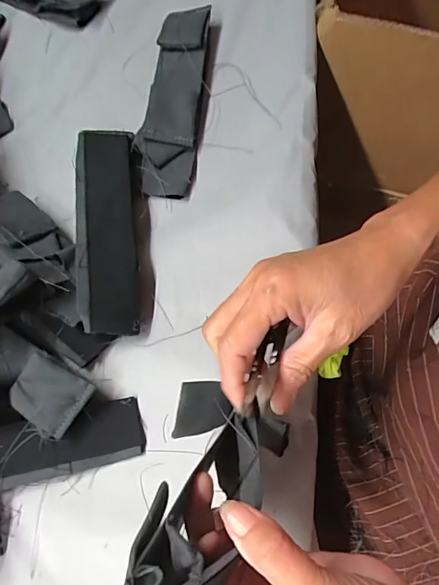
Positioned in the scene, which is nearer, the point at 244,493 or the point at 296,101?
the point at 244,493

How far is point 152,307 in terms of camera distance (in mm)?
344

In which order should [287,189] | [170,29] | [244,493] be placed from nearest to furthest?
[244,493] < [287,189] < [170,29]

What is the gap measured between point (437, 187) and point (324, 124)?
32.0cm

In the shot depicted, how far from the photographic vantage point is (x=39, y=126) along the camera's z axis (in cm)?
41.7

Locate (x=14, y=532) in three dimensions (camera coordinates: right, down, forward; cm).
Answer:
(-14.8, 17.4, 28.8)

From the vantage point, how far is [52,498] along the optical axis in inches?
11.61

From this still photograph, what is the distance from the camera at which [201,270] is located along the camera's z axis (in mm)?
349

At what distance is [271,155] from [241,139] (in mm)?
32

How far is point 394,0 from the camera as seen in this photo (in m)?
0.77

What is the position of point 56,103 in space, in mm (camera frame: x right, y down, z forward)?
(-149, -168, 418)

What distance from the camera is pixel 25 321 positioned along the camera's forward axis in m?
0.34

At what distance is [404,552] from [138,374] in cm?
24.6

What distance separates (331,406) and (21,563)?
26.3 centimetres

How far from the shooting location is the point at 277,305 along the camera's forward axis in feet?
0.73

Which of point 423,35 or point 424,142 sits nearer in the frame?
point 423,35

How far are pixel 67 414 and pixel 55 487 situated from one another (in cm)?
5.8

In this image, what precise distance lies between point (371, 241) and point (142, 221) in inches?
7.87

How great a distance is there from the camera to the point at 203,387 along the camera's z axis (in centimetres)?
26.1

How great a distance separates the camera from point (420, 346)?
12.39 inches

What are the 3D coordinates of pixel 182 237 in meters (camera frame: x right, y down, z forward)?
(-0.031, -0.043, 0.364)

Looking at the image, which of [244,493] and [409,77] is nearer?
[244,493]

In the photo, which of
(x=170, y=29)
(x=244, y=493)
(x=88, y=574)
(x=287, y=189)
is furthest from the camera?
(x=170, y=29)
